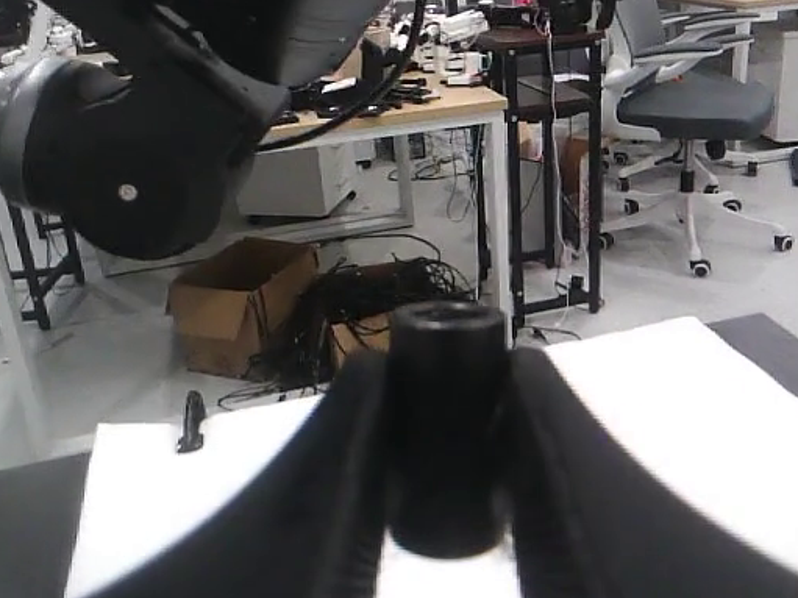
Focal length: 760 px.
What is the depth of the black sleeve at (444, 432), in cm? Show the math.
Actual size ≈ 3.4 cm
Opposite edges: (440, 558), (450, 302)
Size in the image = √((450 − 440)² + (558 − 302)²) = 256 px
Depth = focal length × actual size ÷ size in the image = 760 × 3.4 ÷ 256 = 10.1 cm
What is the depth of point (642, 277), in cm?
251.5
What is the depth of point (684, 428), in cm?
64.9
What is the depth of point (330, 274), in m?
2.237
